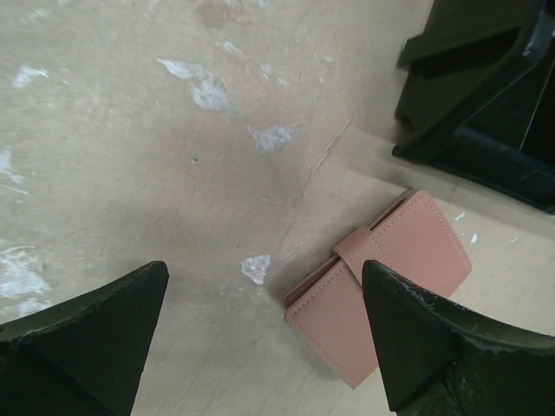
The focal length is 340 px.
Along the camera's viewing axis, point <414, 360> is 9.1 centimetres out.
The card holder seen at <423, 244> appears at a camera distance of 19.5 centimetres.
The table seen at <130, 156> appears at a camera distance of 15.5 centimetres.
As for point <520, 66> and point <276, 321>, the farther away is point <276, 321>.
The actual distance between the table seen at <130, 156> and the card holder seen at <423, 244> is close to 16.3 centimetres.
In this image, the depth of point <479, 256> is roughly 23.3 centimetres.
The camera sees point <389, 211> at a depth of 19.6 centimetres.
